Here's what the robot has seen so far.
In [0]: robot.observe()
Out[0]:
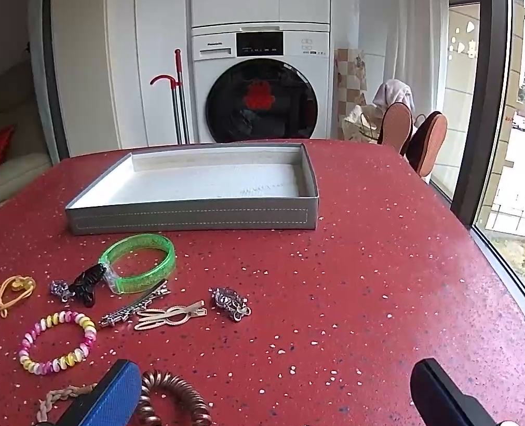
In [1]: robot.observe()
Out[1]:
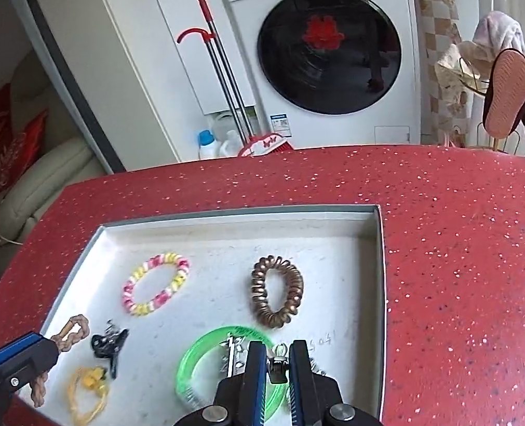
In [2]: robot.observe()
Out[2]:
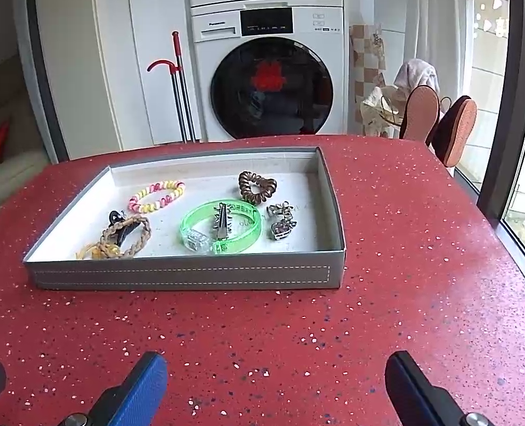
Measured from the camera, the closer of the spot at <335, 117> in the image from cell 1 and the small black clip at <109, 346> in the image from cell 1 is the small black clip at <109, 346> in the image from cell 1.
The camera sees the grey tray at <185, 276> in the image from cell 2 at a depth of 0.233 m.
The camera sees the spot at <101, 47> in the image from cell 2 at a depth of 0.915 m.
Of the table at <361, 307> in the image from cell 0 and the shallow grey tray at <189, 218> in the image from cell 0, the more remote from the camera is the shallow grey tray.
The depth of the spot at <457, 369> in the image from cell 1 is 0.158 m.
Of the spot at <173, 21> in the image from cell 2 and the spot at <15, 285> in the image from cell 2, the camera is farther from the spot at <173, 21> in the image from cell 2.
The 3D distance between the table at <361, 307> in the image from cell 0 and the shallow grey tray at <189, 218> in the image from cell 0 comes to 0.192 m.
